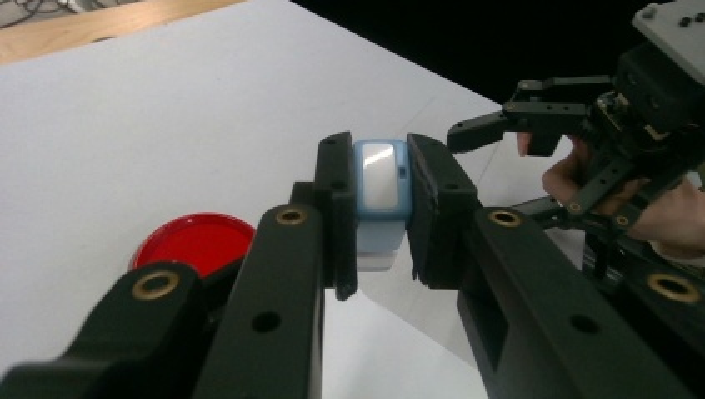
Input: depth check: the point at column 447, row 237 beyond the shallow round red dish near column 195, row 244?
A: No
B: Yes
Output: A
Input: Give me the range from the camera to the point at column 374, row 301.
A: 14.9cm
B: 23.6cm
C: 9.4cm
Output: B
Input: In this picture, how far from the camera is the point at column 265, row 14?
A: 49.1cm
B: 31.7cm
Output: A
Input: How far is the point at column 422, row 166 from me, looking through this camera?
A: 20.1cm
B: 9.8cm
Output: B
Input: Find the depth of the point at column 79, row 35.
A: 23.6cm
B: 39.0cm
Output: B
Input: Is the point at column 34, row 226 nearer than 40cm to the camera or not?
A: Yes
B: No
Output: A
